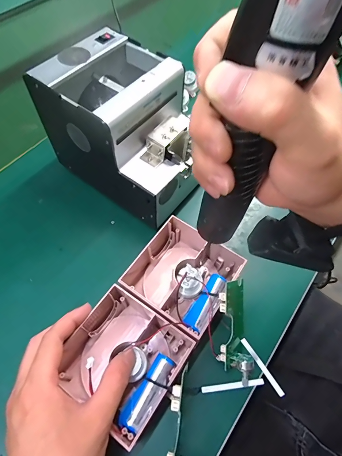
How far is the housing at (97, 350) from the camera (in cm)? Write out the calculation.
Edge pixels: (186, 335), (111, 436)
Real size ≈ 12.3 cm
Size in pixels = √((186 − 111)² + (436 − 335)²) = 126 px
Focal length ≈ 290 px
Distance from the camera = focal length × real size ÷ size in pixels = 290 × 12.3 ÷ 126 = 28.3 cm
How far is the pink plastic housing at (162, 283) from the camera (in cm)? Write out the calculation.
Edge pixels: (119, 278), (204, 332)
Real size ≈ 11.5 cm
Size in pixels = √((204 − 119)² + (332 − 278)²) = 101 px
Distance from the camera = focal length × real size ÷ size in pixels = 290 × 11.5 ÷ 101 = 33.0 cm
